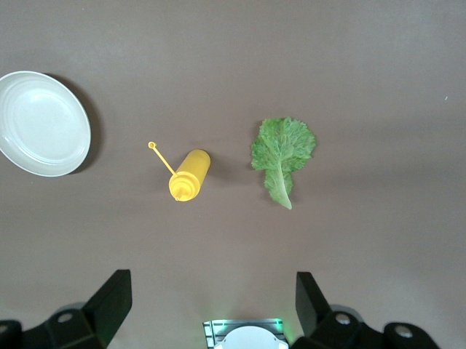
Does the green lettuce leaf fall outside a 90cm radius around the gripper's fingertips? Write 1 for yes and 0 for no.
0
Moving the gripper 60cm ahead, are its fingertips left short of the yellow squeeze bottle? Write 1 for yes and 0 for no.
0
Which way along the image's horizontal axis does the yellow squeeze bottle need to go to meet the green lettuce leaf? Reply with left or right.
right
